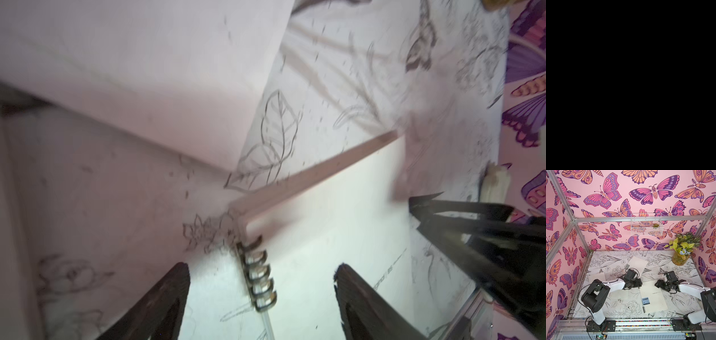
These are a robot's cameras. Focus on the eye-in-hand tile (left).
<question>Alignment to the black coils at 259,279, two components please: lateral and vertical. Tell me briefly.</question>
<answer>Shift 0.3 centimetres to the left and 2.5 centimetres down.</answer>
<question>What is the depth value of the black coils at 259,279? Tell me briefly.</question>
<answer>Approximately 11.9 centimetres.</answer>
